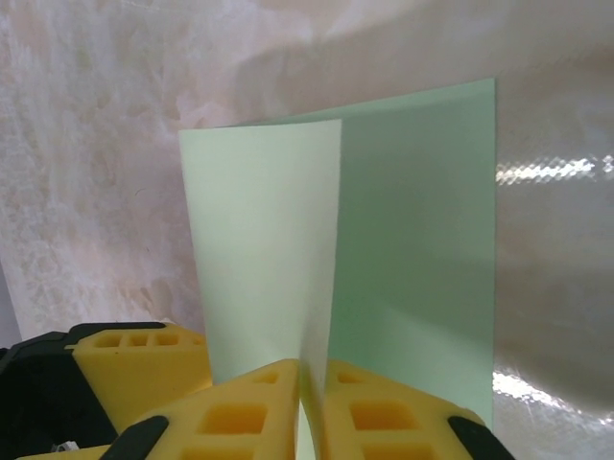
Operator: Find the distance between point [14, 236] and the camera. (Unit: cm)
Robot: About 44.6 cm.
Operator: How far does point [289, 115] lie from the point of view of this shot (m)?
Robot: About 0.126 m.
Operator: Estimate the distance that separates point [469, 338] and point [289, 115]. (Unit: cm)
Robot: About 8.8 cm.
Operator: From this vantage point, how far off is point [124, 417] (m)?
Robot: About 0.147 m.
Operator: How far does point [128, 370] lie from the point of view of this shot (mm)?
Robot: About 144 mm.
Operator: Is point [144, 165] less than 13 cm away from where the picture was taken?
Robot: No.
